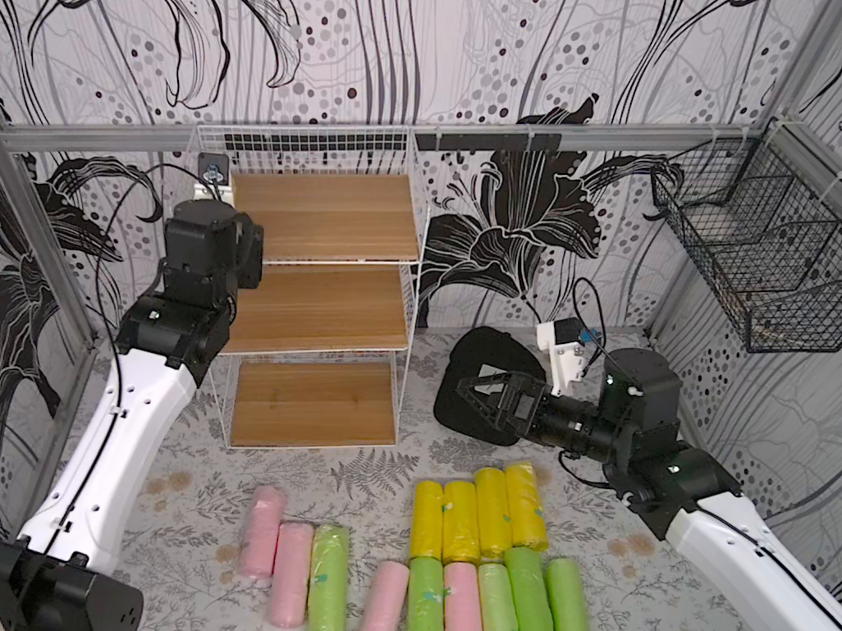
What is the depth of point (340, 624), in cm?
83.5
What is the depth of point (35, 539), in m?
0.445
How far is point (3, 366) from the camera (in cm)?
98.7
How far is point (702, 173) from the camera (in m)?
0.997
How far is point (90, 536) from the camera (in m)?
0.446
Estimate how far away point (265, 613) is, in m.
0.870
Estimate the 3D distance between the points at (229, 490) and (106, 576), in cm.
54.7
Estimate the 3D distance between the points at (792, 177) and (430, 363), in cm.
62.8
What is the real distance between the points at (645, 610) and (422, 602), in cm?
33.2
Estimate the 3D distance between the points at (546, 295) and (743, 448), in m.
0.442
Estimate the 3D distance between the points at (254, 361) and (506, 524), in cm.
55.8
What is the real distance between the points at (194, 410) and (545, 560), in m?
0.652
